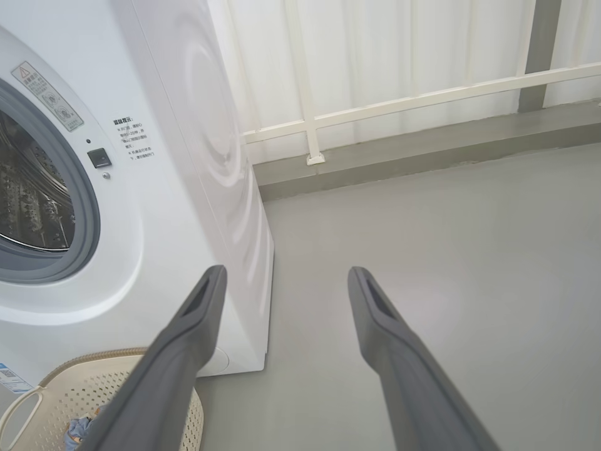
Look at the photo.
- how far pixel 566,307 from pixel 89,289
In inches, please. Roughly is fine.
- approximately 34 inches
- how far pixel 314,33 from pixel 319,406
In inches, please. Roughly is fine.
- approximately 47 inches
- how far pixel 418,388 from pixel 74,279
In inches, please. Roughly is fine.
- approximately 22 inches
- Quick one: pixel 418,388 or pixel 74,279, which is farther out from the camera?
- pixel 74,279
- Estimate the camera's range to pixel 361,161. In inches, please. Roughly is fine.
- approximately 49 inches
